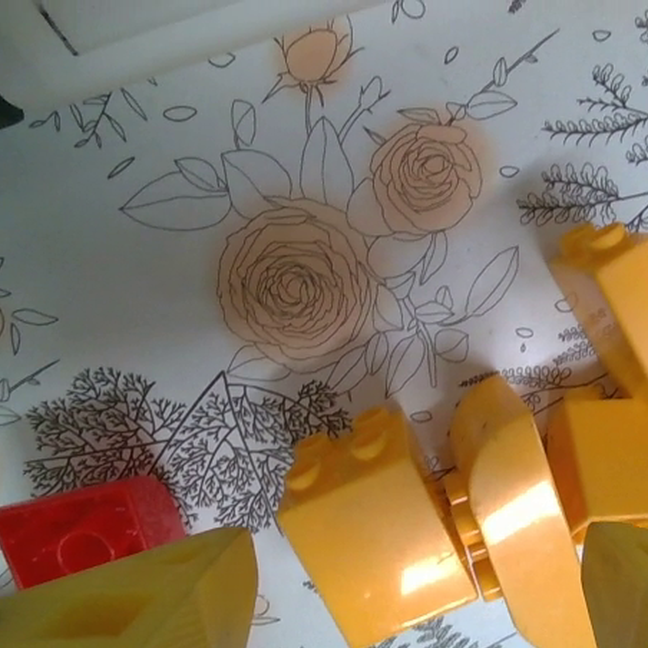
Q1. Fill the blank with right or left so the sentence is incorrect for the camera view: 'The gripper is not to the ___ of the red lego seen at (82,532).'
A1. right

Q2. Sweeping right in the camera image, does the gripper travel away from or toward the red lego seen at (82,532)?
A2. away from

